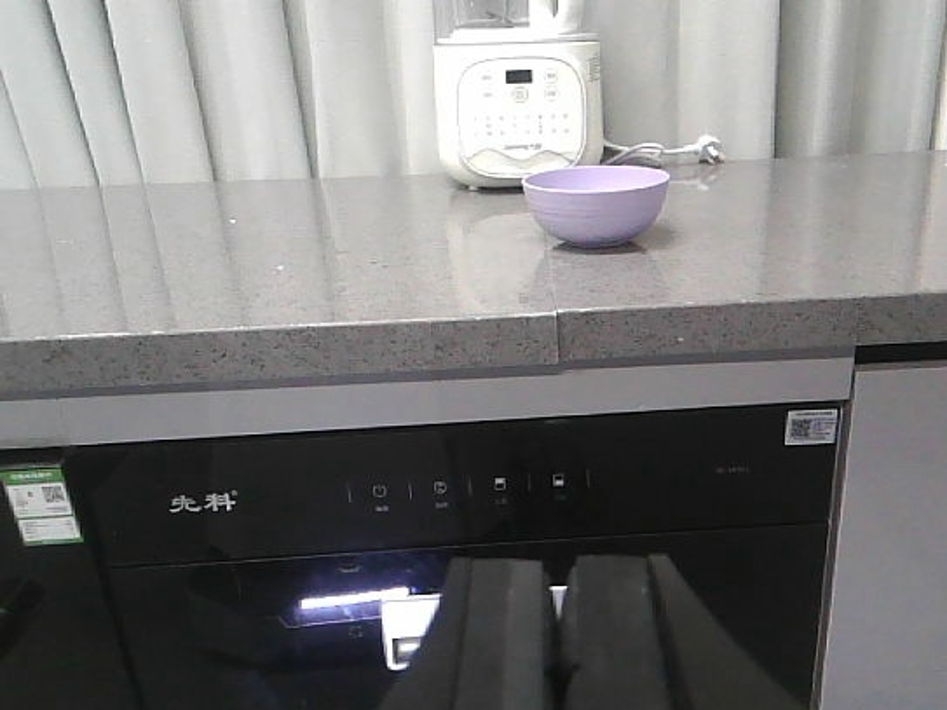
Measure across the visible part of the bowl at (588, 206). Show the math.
Actual size ≈ 11.8 cm
Endpoints: (529, 206), (661, 206)
Apparent size = 661 - 529 = 132 px
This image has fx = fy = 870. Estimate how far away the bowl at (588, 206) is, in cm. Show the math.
Distance = focal length · actual size / apparent size = 870 · 11.8 / 132 = 77.8 cm
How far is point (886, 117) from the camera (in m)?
1.255
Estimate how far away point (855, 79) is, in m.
1.245
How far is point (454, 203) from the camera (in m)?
1.010
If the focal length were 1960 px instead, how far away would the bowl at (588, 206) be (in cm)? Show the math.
Distance = focal length · actual size / apparent size = 1960 · 11.8 / 132 = 175.2 cm
